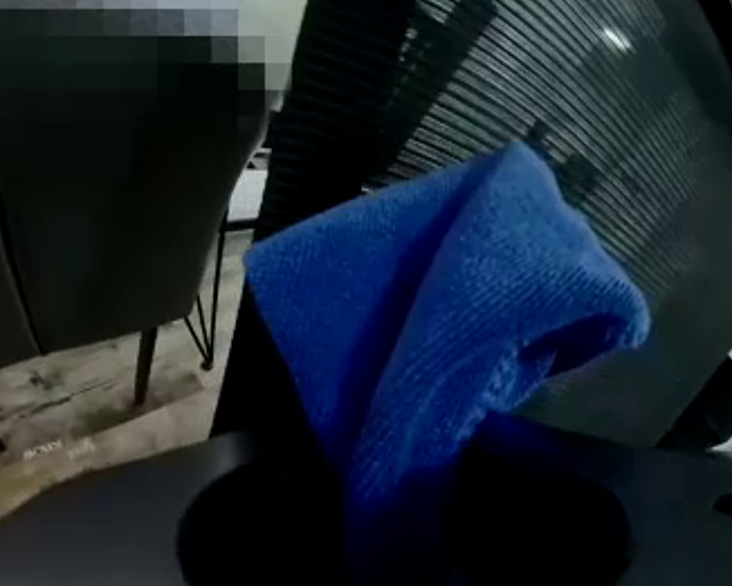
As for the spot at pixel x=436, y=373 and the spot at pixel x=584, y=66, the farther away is the spot at pixel x=584, y=66.
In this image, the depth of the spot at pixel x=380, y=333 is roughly 8.5cm.
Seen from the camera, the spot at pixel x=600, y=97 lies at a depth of 12.5cm.
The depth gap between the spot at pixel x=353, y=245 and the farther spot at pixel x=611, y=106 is 4.2cm.
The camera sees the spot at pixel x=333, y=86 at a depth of 9.5cm.
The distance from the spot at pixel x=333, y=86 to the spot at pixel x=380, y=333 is 7.7cm.
